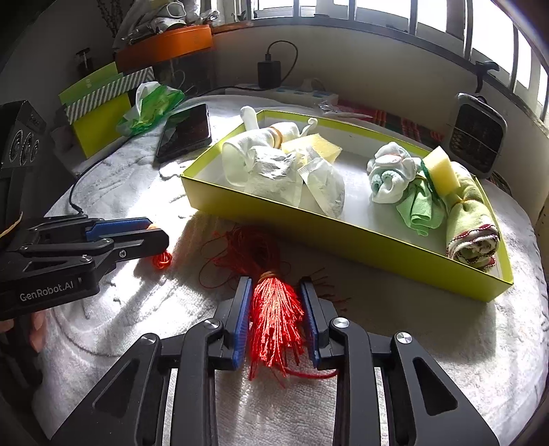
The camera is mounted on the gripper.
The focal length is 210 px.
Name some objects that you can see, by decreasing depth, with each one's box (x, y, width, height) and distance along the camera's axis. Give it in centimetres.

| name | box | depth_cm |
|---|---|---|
| black power adapter | [257, 40, 41, 50] | 35.7 |
| green plastic bag | [116, 82, 69, 55] | 31.6 |
| clear plastic packet | [318, 101, 56, 18] | 29.5 |
| black smartphone | [156, 104, 56, 59] | 25.3 |
| yellow sponge | [281, 134, 61, 30] | 16.6 |
| clear plastic packet | [244, 146, 59, 61] | 15.4 |
| yellow-green box | [182, 110, 331, 192] | 13.9 |
| green cloth | [396, 172, 50, 64] | 13.7 |
| clear plastic packet | [298, 146, 47, 72] | 13.3 |
| yellow sponge | [423, 146, 36, 51] | 13.0 |

